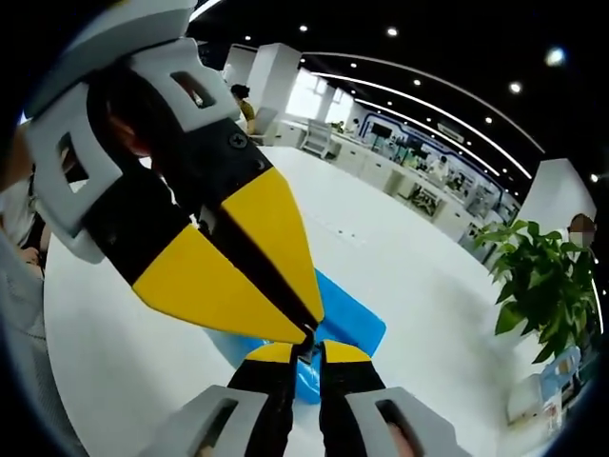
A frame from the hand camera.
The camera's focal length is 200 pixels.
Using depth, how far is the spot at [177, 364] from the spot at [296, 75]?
approximately 521.6 cm
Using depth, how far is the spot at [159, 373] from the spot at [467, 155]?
approximately 606.5 cm
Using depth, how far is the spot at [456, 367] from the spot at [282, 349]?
approximately 35.6 cm
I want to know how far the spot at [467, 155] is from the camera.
approximately 363.8 cm
